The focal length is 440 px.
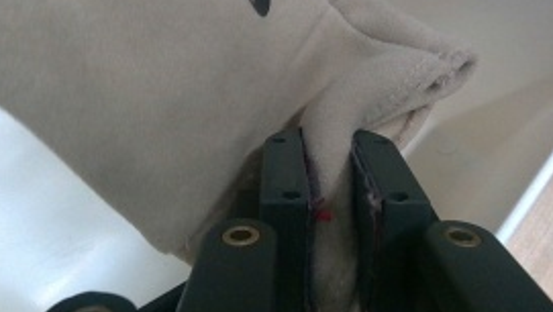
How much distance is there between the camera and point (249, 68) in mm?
131

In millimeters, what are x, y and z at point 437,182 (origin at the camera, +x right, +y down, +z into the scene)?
(69, 11, 188)

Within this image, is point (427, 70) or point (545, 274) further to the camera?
point (545, 274)

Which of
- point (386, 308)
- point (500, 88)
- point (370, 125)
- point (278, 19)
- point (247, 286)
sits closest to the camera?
point (247, 286)

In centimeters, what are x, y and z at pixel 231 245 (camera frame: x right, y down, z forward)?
(-0.7, 1.4, 6.9)

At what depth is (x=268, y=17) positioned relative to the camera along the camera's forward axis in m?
0.142

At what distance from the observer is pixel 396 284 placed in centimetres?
7.9

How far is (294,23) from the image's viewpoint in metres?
0.141

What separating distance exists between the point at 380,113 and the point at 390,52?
0.025 metres

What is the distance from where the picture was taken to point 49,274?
172mm

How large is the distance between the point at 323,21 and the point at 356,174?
0.067m

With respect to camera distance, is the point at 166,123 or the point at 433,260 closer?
the point at 433,260

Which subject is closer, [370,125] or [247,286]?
[247,286]

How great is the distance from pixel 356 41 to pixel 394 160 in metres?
0.057

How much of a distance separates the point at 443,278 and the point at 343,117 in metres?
0.055

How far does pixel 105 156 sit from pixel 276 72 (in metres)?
0.053

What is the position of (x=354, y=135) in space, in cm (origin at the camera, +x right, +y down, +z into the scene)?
(1.9, -0.5, 10.8)

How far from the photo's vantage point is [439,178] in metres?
0.189

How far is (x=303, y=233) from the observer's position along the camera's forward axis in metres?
0.078

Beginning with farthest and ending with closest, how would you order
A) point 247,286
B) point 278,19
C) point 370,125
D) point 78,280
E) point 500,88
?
point 500,88 → point 78,280 → point 278,19 → point 370,125 → point 247,286

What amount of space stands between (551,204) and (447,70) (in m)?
0.106

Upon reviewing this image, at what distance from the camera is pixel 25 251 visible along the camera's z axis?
17.5cm

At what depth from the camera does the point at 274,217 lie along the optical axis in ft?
0.258
